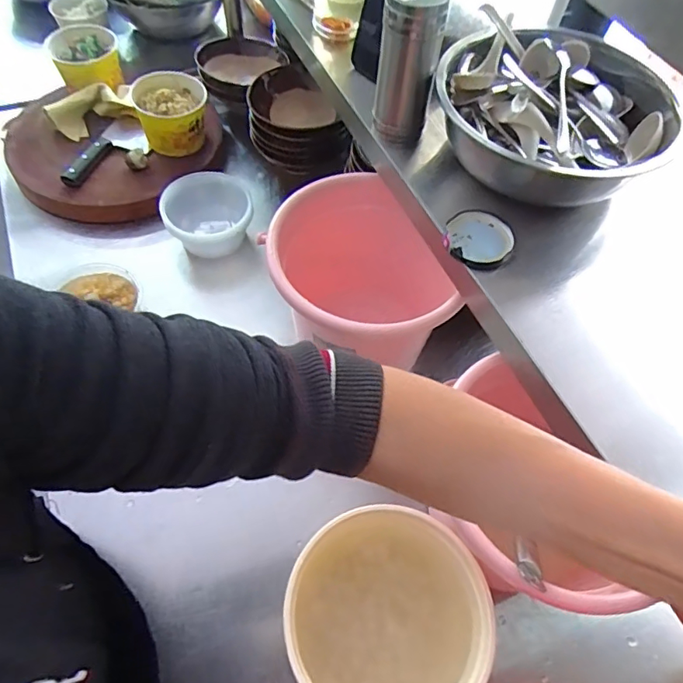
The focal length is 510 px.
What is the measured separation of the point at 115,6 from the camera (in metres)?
1.03

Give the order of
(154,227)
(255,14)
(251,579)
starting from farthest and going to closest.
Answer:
(255,14) → (154,227) → (251,579)

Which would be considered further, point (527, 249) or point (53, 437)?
point (527, 249)

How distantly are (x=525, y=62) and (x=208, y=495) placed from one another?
0.66 metres

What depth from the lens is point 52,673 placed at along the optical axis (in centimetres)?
21.5

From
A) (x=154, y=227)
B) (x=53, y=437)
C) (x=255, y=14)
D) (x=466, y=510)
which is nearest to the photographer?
(x=53, y=437)

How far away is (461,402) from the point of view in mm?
279

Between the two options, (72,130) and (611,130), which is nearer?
(611,130)

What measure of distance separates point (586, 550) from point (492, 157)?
1.331 ft

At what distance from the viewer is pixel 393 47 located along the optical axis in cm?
53.4

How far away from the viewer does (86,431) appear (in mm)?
190

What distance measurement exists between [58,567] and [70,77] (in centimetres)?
97.9

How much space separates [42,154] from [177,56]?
46.4cm

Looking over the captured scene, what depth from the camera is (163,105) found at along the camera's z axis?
34.25 inches

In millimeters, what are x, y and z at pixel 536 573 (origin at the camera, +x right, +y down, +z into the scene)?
(158, 187, 409)

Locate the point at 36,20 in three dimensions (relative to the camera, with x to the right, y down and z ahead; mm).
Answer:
(-698, -734, 1157)

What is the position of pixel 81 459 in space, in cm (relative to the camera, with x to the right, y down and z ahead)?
(-10.2, 4.6, 19.9)

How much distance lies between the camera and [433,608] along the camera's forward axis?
0.57 m

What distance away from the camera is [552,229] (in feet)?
1.87

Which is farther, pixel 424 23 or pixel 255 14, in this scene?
pixel 255 14

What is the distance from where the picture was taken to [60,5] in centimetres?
104.7

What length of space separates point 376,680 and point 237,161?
34.70 inches

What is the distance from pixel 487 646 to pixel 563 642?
0.32 m
